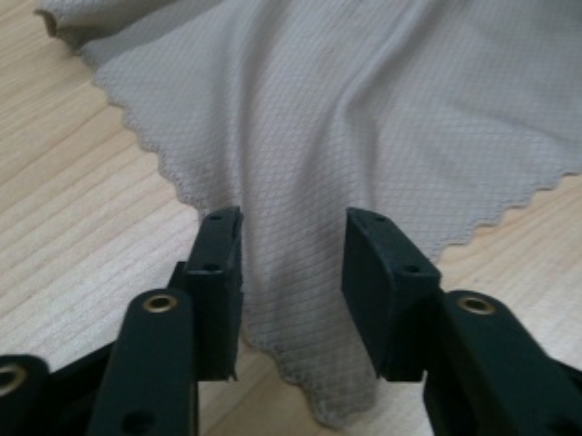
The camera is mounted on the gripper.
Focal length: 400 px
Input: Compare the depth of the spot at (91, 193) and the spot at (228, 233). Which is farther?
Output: The spot at (91, 193).
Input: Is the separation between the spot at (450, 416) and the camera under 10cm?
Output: Yes.
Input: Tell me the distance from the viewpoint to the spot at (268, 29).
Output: 17.3cm.
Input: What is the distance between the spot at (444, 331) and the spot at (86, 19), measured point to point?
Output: 17.8cm.
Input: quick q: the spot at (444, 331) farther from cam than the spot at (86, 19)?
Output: No.
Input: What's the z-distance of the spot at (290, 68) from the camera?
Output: 16.4cm.
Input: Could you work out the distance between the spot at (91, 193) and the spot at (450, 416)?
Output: 12.2cm.
